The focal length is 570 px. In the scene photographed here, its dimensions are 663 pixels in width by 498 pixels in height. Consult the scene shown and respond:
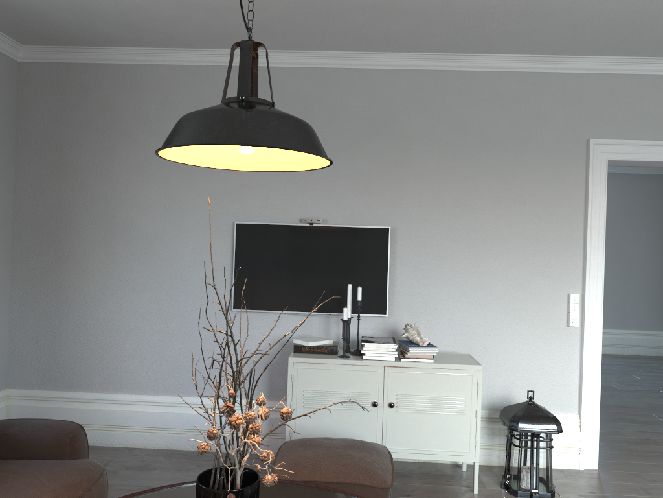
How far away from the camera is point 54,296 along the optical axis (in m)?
4.02

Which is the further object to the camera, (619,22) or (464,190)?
(464,190)

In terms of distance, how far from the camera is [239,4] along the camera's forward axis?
316cm

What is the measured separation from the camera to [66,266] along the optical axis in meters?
4.02

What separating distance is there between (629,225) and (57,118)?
7.70 meters

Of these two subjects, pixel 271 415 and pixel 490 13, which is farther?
pixel 271 415

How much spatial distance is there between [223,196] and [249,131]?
260 cm

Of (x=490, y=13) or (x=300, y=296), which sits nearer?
(x=490, y=13)

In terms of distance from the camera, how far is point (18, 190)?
4036 millimetres

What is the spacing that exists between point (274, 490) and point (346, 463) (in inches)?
20.5

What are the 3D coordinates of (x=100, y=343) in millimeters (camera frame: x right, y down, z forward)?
(-1610, 683, 4006)

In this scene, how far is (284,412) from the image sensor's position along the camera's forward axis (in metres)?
1.54

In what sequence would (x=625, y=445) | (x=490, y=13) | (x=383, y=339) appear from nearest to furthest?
(x=490, y=13), (x=383, y=339), (x=625, y=445)

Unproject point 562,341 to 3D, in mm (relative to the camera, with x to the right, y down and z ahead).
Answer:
(1555, 647, 3868)

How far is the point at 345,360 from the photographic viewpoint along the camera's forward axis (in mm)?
3410

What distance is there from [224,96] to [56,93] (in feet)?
9.61

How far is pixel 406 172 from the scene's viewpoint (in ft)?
12.9

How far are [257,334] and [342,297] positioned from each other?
2.11ft

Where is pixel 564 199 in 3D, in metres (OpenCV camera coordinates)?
(1.57, -0.31, 3.87)

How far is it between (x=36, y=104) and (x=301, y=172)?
193cm

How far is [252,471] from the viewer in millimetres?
1693

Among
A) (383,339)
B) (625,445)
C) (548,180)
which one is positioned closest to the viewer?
(383,339)

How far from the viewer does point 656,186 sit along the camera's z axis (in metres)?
8.41
